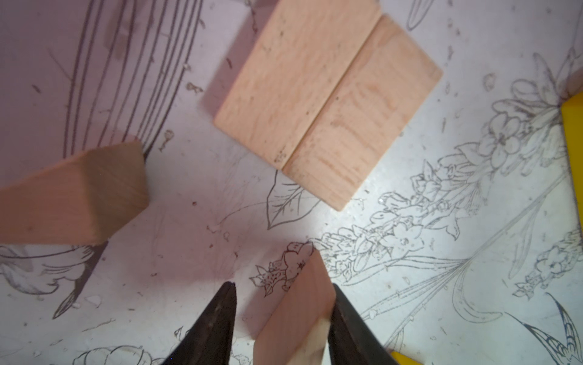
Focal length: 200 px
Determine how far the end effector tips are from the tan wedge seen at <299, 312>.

About 1.0 centimetres

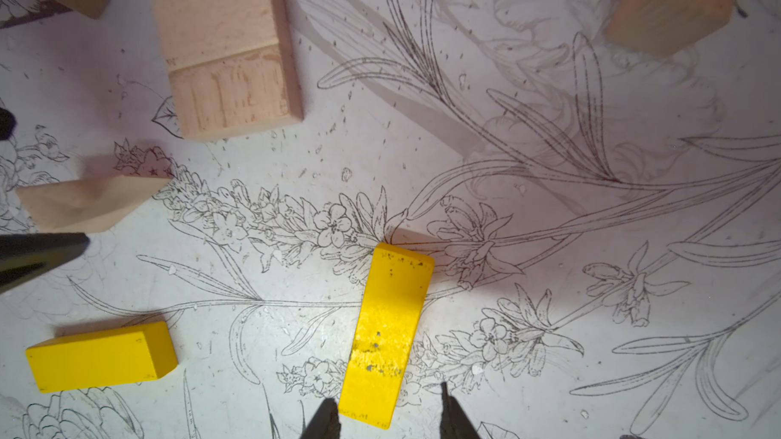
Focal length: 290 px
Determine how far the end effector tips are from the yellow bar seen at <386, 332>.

About 5.2 centimetres

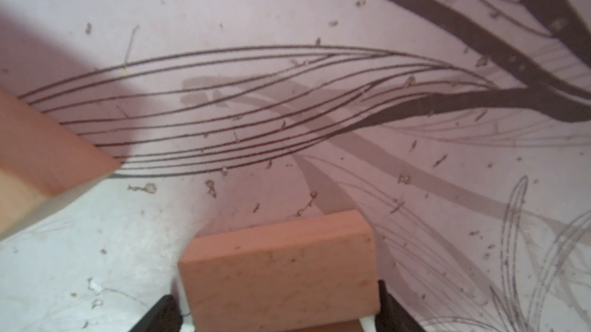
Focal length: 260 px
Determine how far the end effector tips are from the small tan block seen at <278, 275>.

About 2.4 centimetres

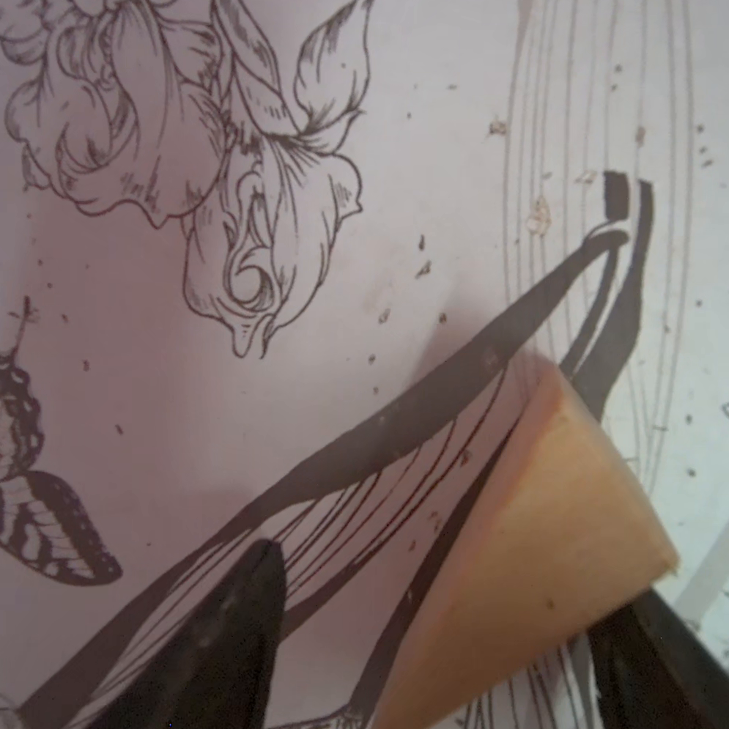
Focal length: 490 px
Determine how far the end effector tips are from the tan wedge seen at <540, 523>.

About 3.4 centimetres

